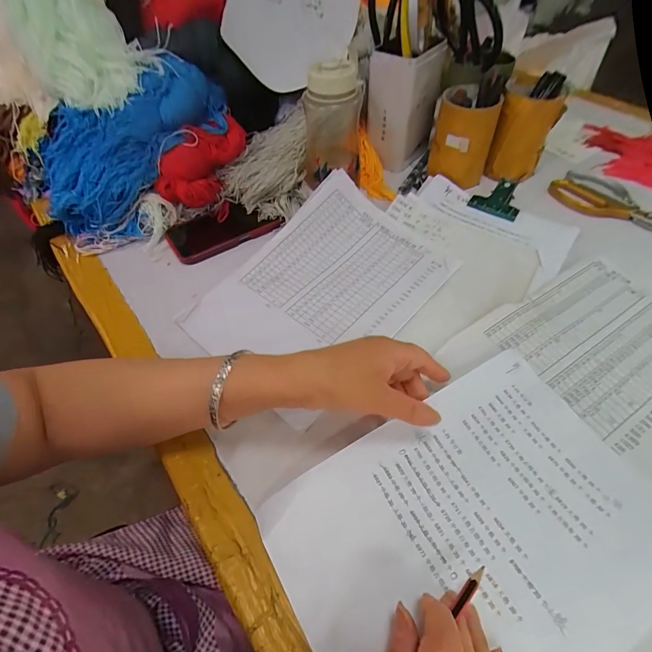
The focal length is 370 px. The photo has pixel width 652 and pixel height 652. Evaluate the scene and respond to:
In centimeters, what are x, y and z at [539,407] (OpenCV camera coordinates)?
(20.6, 7.9, 35.9)

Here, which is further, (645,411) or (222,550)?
(645,411)

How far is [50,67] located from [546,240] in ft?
2.23

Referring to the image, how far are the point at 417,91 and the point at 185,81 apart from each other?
12.72 inches

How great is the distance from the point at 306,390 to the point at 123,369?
0.525 ft

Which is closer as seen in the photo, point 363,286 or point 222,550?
point 222,550

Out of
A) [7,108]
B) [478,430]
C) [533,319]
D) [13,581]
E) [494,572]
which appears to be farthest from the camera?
[7,108]

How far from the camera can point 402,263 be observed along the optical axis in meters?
0.48

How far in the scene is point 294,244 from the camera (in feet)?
1.63

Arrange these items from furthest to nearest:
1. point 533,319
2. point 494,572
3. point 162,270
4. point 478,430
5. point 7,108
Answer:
point 7,108, point 162,270, point 533,319, point 478,430, point 494,572

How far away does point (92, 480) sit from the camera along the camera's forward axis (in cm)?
94.6

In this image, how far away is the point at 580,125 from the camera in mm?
696

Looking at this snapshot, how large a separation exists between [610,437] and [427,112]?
1.685 feet

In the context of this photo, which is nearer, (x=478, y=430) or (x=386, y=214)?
(x=478, y=430)

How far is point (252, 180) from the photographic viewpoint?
537mm

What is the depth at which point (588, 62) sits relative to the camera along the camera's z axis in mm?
1043

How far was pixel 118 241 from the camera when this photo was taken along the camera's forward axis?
0.52 m

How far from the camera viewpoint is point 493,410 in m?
0.36

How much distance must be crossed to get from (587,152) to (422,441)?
0.61 meters

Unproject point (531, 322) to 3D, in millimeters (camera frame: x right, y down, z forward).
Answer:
(227, -4, 411)

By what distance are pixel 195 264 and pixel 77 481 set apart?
0.79 metres

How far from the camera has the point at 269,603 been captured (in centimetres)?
27.5

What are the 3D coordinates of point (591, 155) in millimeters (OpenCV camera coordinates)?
(448, -289, 629)
